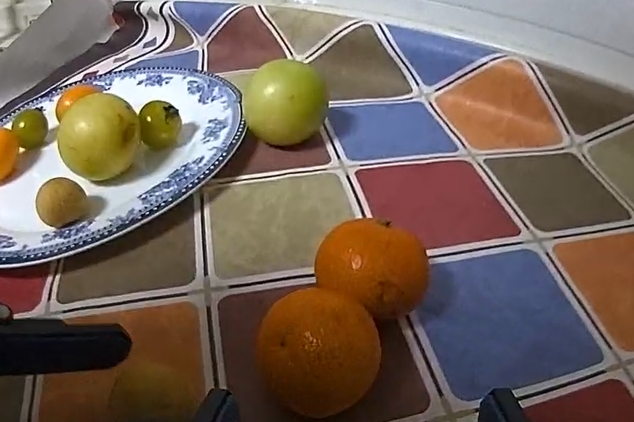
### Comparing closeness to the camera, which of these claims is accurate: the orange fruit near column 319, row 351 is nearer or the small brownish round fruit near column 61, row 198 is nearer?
The orange fruit is nearer.

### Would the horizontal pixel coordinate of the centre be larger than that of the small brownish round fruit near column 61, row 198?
Yes.

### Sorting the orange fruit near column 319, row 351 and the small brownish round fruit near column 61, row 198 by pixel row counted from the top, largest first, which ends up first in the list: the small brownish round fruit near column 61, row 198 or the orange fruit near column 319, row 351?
The orange fruit.

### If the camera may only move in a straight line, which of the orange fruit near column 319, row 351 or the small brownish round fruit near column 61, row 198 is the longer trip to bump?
The small brownish round fruit.

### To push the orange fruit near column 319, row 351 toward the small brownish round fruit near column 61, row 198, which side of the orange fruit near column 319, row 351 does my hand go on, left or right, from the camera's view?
Right.

